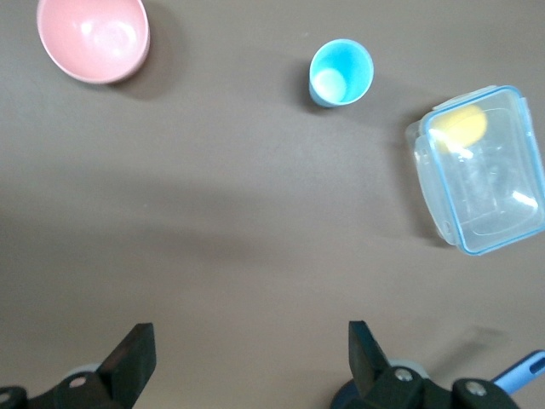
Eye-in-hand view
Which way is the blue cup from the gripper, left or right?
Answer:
Right.
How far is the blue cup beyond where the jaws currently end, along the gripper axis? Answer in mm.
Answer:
314 mm.
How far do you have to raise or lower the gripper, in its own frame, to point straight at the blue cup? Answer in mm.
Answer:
217 mm up.
